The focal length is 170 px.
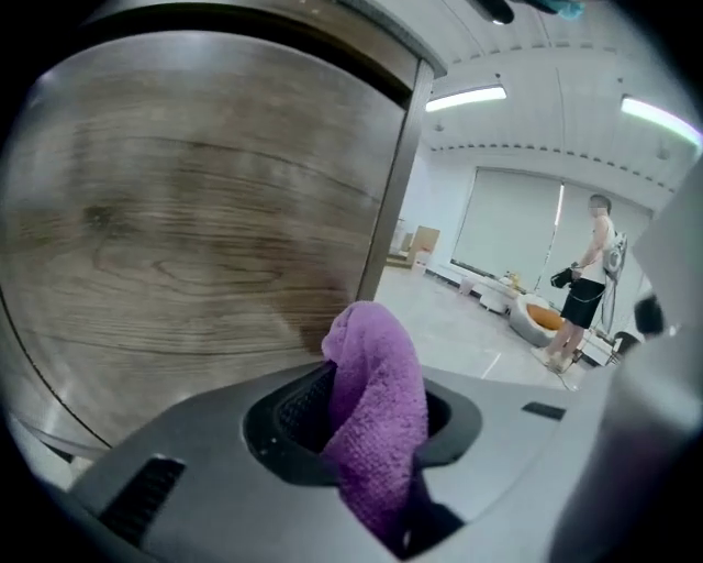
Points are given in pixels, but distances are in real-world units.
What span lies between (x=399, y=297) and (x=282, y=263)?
1.66 meters

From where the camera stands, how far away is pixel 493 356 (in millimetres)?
977

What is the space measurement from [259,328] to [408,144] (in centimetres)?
17.7

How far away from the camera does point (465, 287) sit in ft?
8.65

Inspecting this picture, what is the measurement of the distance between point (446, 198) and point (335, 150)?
4.07 meters

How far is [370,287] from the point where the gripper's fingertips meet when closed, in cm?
5.9

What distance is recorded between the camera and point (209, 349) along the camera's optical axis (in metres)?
0.09

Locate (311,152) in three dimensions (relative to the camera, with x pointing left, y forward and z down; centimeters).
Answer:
(2.5, 7.9, -7.3)

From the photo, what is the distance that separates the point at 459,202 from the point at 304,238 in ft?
12.95

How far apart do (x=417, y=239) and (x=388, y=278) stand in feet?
6.29

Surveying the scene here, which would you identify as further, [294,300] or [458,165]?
[458,165]

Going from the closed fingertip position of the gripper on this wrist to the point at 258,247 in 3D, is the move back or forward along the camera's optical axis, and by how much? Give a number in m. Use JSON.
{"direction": "back", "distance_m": 0.024}

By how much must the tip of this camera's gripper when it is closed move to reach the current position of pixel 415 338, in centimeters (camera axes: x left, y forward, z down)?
(-39.4, 92.4, 32.4)

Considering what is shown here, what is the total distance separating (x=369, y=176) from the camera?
0.337 ft

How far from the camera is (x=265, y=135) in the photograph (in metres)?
0.06

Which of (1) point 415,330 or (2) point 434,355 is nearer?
(2) point 434,355

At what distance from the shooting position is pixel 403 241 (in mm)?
3957

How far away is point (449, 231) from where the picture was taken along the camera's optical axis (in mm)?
3171

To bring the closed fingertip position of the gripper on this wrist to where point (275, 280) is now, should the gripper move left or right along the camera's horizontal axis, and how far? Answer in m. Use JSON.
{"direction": "left", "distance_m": 0.058}

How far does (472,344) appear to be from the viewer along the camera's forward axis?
1.09 meters

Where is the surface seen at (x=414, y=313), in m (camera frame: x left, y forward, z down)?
(-0.517, 1.381, 0.284)

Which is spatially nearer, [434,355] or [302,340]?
[302,340]

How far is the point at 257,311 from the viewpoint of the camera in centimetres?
10.0

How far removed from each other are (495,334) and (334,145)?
2.03 metres

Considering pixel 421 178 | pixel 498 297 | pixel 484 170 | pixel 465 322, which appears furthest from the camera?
pixel 421 178

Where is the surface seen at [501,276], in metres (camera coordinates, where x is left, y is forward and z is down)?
(-2.654, 2.445, -0.086)

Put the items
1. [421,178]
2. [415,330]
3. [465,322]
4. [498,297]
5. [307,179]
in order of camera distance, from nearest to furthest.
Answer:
[307,179]
[415,330]
[465,322]
[498,297]
[421,178]
